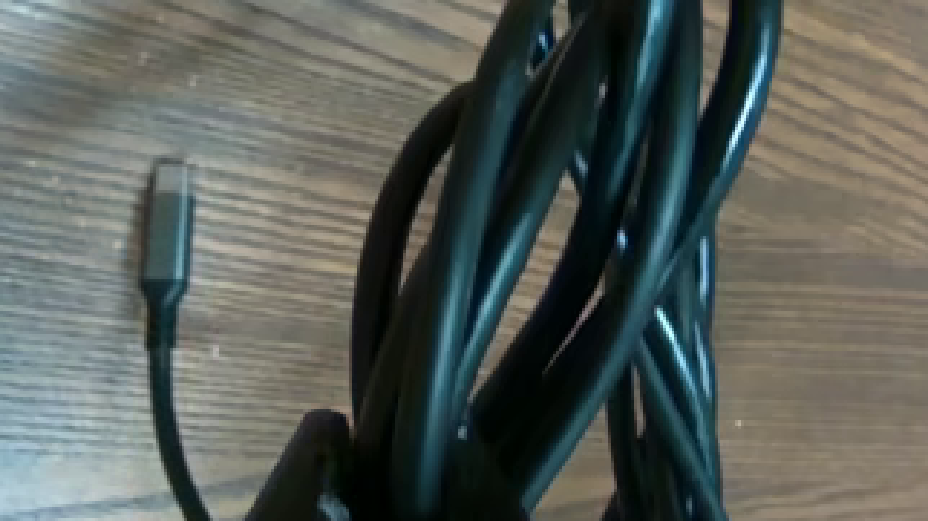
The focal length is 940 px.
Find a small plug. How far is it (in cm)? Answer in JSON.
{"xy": [168, 200], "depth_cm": 22.4}
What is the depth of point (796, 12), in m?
0.304
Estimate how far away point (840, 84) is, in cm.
31.9
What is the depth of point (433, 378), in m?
0.080
